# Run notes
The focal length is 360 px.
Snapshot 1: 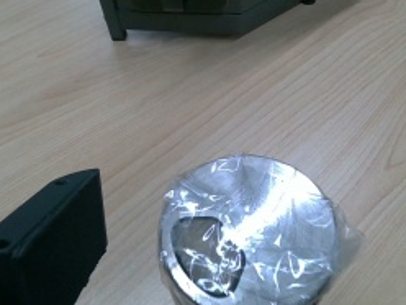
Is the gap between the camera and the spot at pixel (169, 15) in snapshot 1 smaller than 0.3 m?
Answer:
no
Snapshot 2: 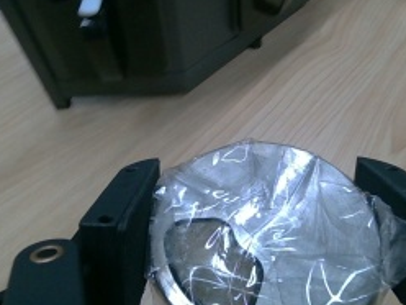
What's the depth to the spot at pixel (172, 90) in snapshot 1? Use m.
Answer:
roughly 0.392 m
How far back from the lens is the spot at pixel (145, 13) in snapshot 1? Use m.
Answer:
roughly 0.417 m
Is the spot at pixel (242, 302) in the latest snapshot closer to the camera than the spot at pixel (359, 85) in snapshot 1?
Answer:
yes
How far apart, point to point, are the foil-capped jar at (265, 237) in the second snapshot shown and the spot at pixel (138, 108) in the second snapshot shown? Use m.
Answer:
roughly 0.345 m
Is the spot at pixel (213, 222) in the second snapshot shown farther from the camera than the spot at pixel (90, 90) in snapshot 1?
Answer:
no
